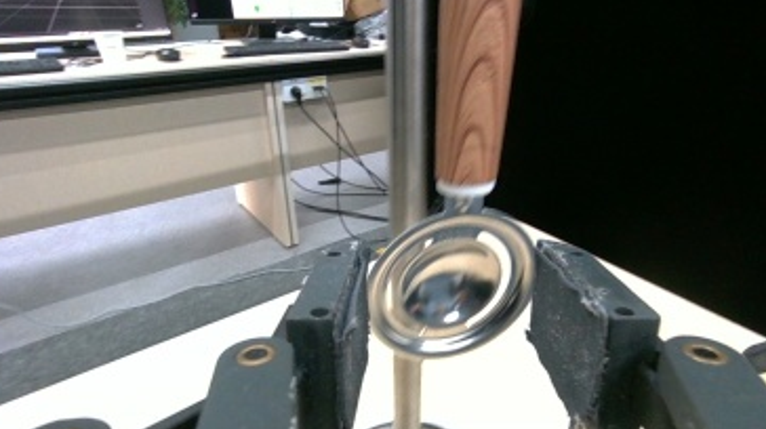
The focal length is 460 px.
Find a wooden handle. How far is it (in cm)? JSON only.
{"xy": [476, 87], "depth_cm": 12.7}
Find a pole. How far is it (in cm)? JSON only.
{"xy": [409, 150], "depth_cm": 19.9}
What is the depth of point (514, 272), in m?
0.114
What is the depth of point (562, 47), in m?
1.064
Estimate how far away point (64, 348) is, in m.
1.320
